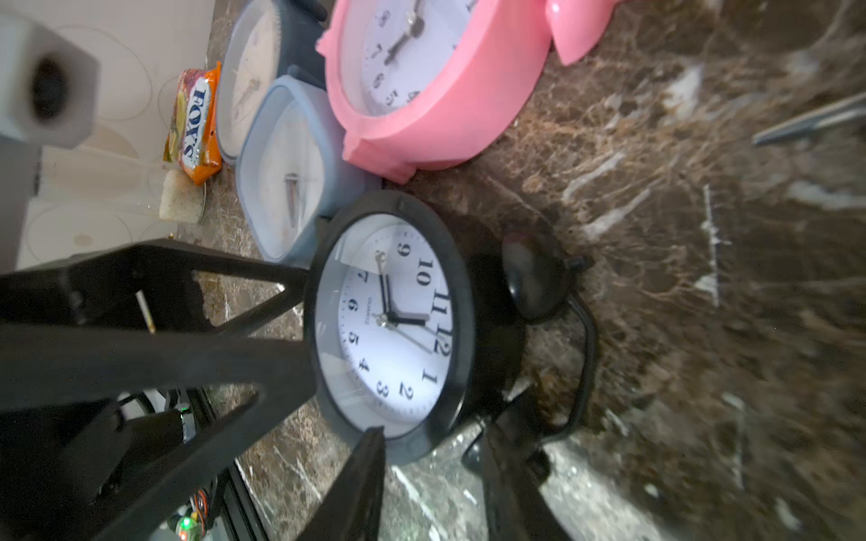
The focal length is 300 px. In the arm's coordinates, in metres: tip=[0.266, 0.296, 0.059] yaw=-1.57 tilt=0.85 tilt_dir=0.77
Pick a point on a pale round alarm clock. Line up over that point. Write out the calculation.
Pale round alarm clock: at (401, 53)
Where the gripper would land: (445, 434)
Gap right in the image ≈ -0.033 m
Gap up in the image ≈ 0.151 m
Image right, in the arm's axes = (cos(yaw), sin(yaw)) = (cos(-1.57), sin(-1.57)) = (0.001, -1.000)
Image up, in the arm's axes = (-sin(yaw), cos(yaw)) = (1.000, 0.001)
Move = gap right × image right + gap up × image up = -0.033 × (0.001, -1.000) + 0.151 × (1.000, 0.001) = (0.151, 0.033) m
New position = tip + move = (0.266, 0.296) + (0.151, 0.033) = (0.417, 0.329) m
Distance to move = √(0.151² + 0.033²) = 0.155 m
Lined up before the move (within 0.02 m)? 0.155 ≥ 0.02, so no
